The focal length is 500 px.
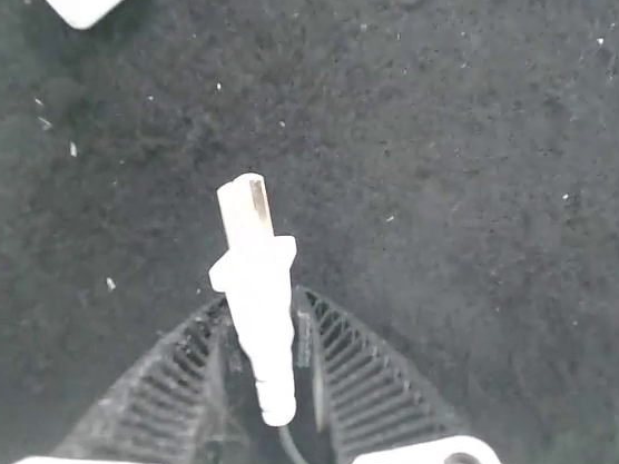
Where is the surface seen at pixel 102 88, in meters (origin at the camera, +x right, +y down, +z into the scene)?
(-0.054, -0.038, 0.134)

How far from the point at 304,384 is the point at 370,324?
25mm

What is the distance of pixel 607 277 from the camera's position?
0.498ft

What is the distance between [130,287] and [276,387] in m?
0.049

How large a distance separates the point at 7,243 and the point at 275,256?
7.4 centimetres

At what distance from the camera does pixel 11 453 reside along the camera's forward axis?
13.1cm

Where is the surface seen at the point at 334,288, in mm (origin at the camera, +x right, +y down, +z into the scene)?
(7, 16, 142)

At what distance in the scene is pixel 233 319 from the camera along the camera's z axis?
11.5cm

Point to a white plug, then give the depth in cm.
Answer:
(253, 252), 11.1 cm

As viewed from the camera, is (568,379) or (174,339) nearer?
(174,339)

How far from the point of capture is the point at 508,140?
0.485 feet

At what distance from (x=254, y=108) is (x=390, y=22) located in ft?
0.149

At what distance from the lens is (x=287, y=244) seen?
0.115 metres

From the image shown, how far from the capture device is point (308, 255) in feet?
0.462

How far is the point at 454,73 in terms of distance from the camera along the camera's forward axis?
146 millimetres

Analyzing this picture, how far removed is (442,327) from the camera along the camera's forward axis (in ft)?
0.477
